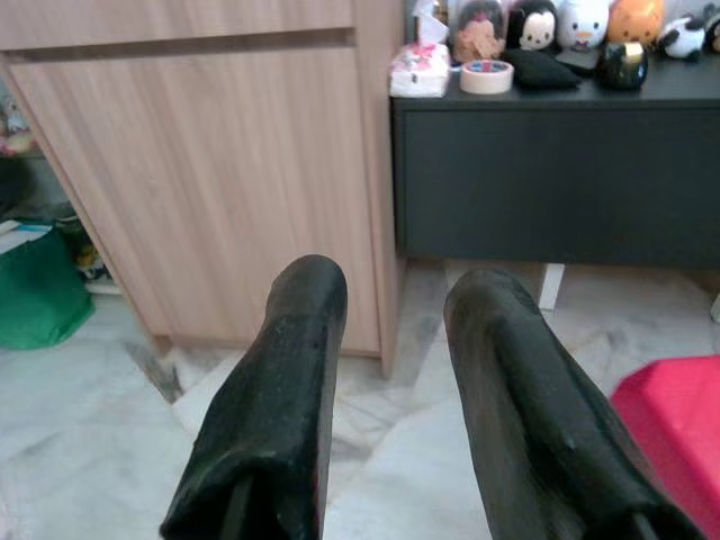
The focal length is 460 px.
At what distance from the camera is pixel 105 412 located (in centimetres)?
100.0

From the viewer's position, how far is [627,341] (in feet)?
3.523

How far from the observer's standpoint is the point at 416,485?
0.841 meters

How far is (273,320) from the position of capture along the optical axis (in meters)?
0.078

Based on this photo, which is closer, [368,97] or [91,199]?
[368,97]

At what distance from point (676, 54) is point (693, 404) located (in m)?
0.759

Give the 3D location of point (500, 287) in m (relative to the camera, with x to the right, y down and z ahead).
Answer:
(0.026, 0.003, 0.087)

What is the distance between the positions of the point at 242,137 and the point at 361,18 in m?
0.251

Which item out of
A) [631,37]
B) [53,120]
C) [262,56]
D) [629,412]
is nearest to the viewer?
[629,412]

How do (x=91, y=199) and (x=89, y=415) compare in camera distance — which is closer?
(x=91, y=199)

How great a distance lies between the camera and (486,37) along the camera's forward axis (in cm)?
89.1

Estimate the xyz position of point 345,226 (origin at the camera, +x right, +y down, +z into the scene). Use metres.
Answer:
(-0.035, -0.075, 0.774)

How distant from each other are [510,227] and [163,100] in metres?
0.664

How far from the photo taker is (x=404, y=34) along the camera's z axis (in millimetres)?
912

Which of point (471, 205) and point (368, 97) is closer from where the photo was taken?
point (368, 97)

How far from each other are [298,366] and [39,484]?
1111mm

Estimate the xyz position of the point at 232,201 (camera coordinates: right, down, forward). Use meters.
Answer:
(-0.230, -0.119, 0.778)

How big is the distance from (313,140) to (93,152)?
0.385 meters

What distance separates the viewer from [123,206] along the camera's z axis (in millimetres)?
821

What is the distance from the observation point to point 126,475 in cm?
88.7

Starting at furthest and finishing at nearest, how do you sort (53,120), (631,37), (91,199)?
(631,37), (91,199), (53,120)

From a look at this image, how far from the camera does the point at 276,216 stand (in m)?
0.783

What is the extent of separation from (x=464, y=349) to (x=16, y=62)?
852 mm
